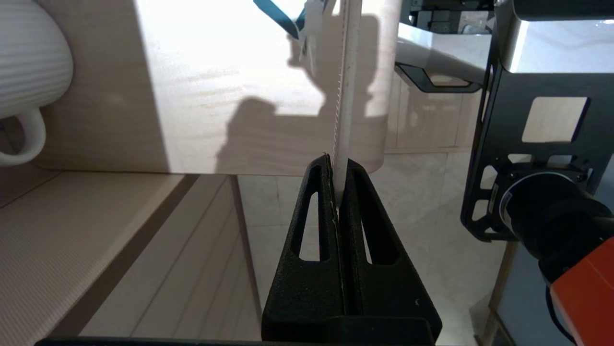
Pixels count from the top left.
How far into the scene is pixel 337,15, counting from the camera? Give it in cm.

Approximately 24.1 centimeters

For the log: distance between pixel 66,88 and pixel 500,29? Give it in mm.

Approximately 437 millimeters

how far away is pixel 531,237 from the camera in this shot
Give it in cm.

Approximately 34.0 centimeters

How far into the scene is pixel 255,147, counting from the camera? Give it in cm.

Approximately 29.3 centimeters

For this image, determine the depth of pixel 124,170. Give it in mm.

Approximately 308 millimeters

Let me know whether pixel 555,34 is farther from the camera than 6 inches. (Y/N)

Y

